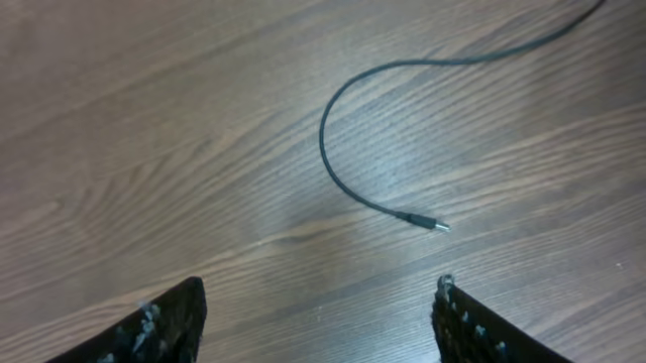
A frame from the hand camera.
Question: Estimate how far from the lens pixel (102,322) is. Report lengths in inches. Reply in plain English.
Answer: Pixel (102,322) has a depth from the camera of 13.7 in.

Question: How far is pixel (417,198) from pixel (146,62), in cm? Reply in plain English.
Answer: Taking depth into account, pixel (417,198) and pixel (146,62) are 32.6 cm apart.

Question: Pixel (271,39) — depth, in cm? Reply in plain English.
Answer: Pixel (271,39) is at a depth of 34.8 cm.

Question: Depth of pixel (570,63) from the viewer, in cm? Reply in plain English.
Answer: Pixel (570,63) sits 32.0 cm from the camera.

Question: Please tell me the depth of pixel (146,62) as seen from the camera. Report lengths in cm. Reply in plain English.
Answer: From where the picture was taken, pixel (146,62) is about 35.9 cm away.

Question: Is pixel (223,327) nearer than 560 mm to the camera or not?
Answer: Yes.

